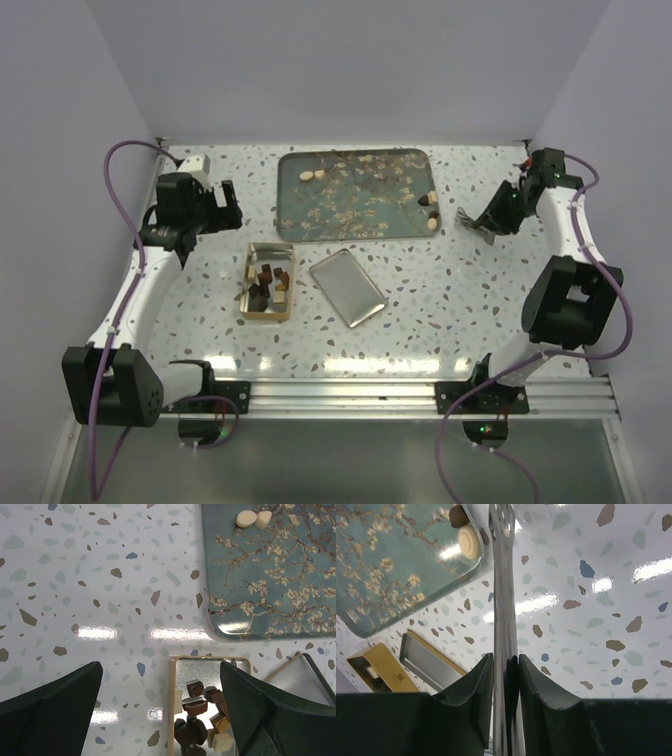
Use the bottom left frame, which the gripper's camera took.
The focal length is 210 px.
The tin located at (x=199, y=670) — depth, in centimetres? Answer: 33.1 cm
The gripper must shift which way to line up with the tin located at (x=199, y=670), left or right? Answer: Right
